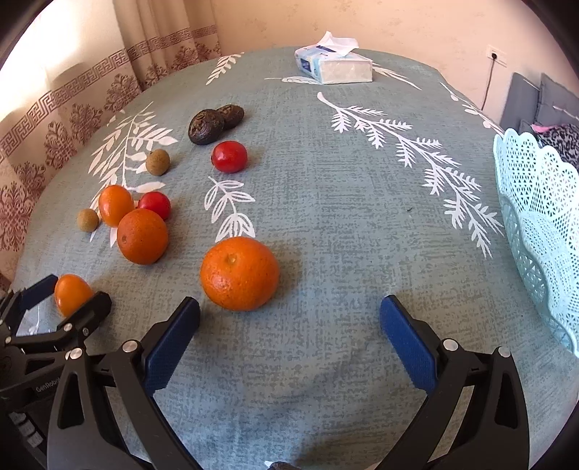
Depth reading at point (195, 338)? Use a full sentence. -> Point (195, 338) appears at a camera distance of 0.105 m.
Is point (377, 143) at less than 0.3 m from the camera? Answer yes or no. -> yes
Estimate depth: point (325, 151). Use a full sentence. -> Along the camera's viewing axis, point (325, 151) is 0.184 m out.
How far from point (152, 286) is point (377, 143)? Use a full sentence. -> The vector from point (377, 143) to point (152, 286) has a length of 0.220 m.
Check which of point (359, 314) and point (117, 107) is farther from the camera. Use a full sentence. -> Of point (359, 314) and point (117, 107), the more distant from the viewpoint is point (117, 107).
